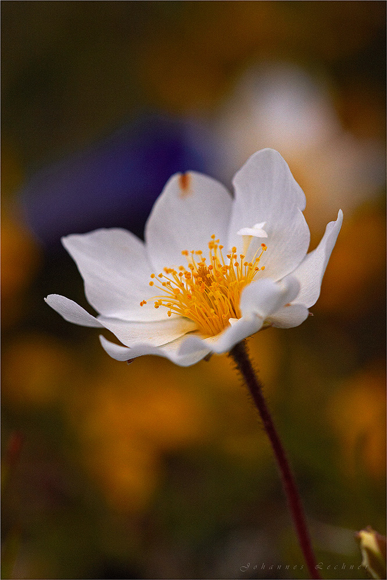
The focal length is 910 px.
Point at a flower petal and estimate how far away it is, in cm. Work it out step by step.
Location: (124, 327)
Endpoints: (46, 301), (196, 329)
Size in the image = √((196 − 46)² + (329 − 301)²) = 153 px
Actual size ≈ 1.6 cm
Depth = focal length × actual size ÷ size in the image = 910 × 1.6 ÷ 153 = 9.5 cm
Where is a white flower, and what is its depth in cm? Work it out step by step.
Location: (203, 265)
Endpoints: (66, 319), (340, 212)
Size in the image = √((340 − 66)² + (319 − 212)²) = 294 px
Actual size ≈ 3.1 cm
Depth = focal length × actual size ÷ size in the image = 910 × 3.1 ÷ 294 = 9.6 cm
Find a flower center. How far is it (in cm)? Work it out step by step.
Location: (206, 287)
Endpoints: (141, 305), (265, 249)
Size in the image = √((265 − 141)² + (305 − 249)²) = 136 px
Actual size ≈ 1.4 cm
Depth = focal length × actual size ÷ size in the image = 910 × 1.4 ÷ 136 = 9.4 cm
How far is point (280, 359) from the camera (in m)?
0.130
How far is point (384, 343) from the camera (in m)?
0.135
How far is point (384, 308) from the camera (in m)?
0.138
